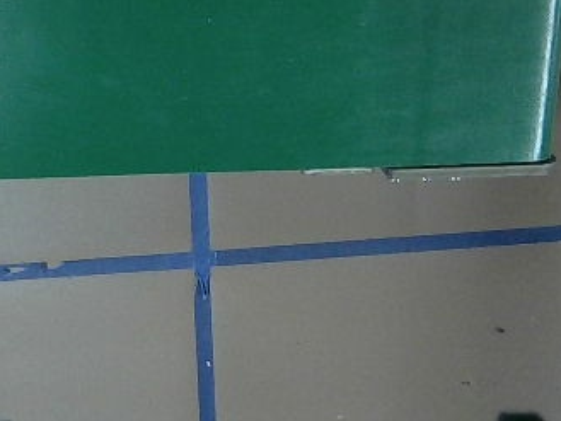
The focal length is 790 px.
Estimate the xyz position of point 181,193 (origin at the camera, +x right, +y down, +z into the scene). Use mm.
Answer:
(-55, -9, 438)

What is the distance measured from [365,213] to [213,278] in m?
0.094

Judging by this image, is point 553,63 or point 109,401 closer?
point 553,63

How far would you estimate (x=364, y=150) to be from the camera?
1.202 feet

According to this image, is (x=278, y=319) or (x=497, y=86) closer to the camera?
(x=497, y=86)

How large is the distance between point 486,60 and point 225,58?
11.7 cm

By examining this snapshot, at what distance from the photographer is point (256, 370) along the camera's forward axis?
1.600ft

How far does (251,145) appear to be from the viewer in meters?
0.358

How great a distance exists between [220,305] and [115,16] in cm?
19.9

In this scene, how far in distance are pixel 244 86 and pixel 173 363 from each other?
20.1cm

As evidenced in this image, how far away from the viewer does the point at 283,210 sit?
45.1 cm

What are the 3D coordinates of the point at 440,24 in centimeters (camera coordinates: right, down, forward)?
(7.0, -8.2, 35.3)

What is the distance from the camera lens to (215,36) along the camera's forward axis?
1.115 feet

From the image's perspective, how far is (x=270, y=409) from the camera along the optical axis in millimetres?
499

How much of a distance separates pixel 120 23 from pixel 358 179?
0.175 metres

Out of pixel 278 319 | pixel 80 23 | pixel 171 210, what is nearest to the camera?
pixel 80 23

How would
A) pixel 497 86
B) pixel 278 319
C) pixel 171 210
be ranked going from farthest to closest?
pixel 278 319, pixel 171 210, pixel 497 86

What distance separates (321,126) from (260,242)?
115 mm

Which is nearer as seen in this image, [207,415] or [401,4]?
[401,4]

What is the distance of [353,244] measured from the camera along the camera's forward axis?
0.465 m

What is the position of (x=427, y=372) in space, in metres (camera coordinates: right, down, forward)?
(0.088, 0.098, 0.505)

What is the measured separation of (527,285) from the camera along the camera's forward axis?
491 millimetres

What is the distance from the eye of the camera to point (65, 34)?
1.082ft
